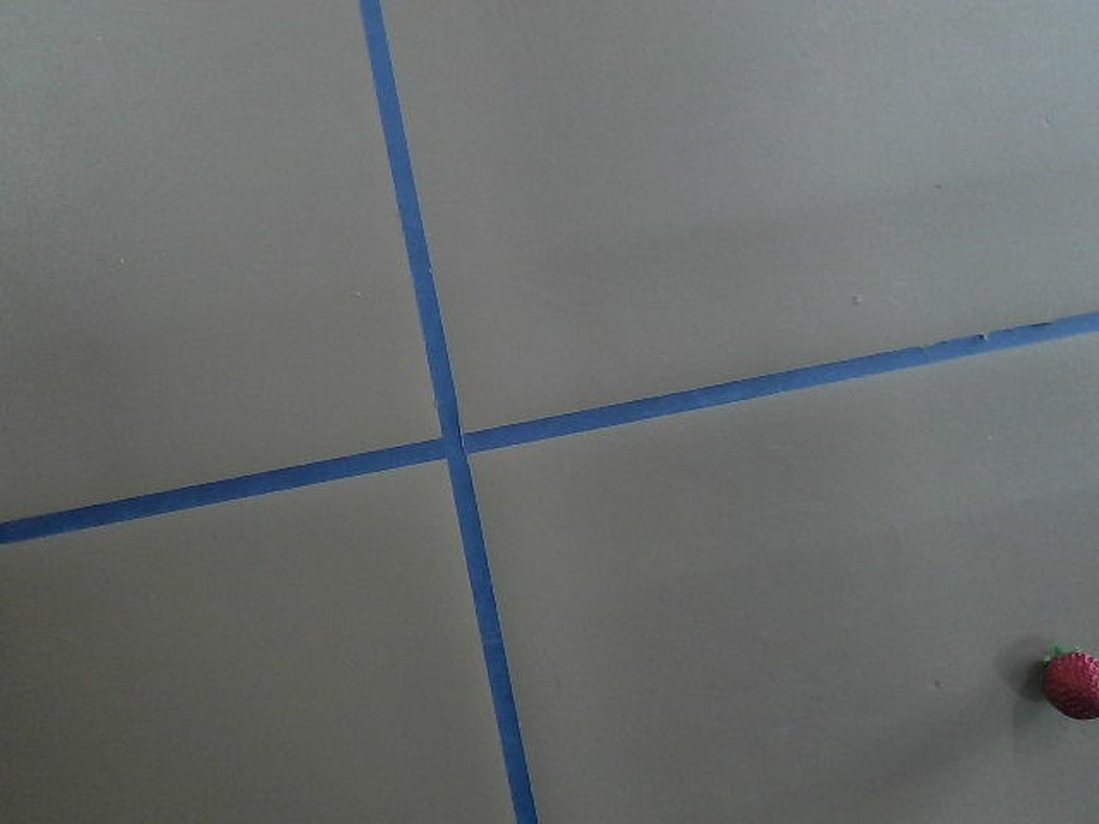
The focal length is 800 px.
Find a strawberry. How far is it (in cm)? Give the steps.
Pixel: (1074, 682)
Edges: (1068, 651), (1068, 716)
Span in pixels = 716 - 651 = 65 px
Real span ≈ 3.0 cm
Distance = focal length · real span / span in pixels = 800 · 3.0 / 65 = 36.9 cm
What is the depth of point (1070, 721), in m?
0.390
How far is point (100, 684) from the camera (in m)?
0.358
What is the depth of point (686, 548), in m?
0.380
